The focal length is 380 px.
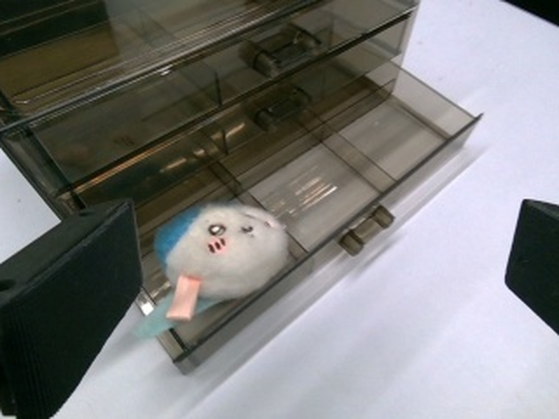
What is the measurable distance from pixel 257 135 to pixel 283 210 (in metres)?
0.048

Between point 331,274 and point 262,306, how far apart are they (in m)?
0.043

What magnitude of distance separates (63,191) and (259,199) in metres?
0.109

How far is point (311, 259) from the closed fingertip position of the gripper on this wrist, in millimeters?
74

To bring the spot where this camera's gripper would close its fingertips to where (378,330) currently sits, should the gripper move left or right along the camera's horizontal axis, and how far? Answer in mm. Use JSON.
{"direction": "right", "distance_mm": 35}

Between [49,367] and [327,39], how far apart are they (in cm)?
18.5

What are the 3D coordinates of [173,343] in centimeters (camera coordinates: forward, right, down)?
(16.1, -4.4, 5.6)

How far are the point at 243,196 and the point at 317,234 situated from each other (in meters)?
0.050

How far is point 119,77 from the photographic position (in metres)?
0.133

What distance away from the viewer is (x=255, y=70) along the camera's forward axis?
0.573 ft

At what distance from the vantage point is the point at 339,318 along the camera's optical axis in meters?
0.193

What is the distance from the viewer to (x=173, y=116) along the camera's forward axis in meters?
0.160

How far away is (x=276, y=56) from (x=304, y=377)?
15.1cm

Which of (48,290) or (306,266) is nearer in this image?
(48,290)

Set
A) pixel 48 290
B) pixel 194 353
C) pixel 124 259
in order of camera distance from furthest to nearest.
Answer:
pixel 194 353
pixel 124 259
pixel 48 290

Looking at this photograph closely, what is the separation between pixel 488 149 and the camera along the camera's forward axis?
0.263 meters

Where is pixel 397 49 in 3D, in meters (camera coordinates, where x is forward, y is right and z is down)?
(0.252, 0.080, -0.108)

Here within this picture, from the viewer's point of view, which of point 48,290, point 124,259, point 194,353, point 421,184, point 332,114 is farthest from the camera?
point 332,114

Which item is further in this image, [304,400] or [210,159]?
[210,159]

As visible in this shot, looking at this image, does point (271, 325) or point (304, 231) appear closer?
point (271, 325)

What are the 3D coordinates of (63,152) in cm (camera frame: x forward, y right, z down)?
(13.8, -7.6, -2.0)

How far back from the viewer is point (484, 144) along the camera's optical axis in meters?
0.266

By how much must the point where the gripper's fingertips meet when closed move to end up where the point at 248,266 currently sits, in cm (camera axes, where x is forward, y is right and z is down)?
(5.4, -2.9, 1.7)

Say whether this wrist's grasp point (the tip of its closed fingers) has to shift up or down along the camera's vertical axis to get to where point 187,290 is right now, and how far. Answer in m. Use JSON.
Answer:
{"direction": "down", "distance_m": 0.026}

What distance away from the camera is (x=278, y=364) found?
180 millimetres

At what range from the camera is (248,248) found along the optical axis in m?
0.169

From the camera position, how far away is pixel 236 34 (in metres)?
0.155
